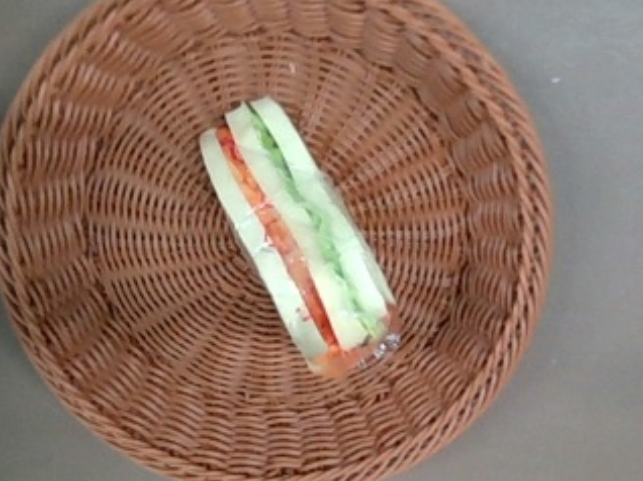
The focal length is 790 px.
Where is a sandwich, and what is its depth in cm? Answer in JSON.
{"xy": [320, 269], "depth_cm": 36.0}
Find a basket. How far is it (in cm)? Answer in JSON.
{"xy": [140, 308], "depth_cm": 46.5}
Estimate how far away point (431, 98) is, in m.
0.417
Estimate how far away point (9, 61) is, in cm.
43.0
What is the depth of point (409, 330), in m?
0.467
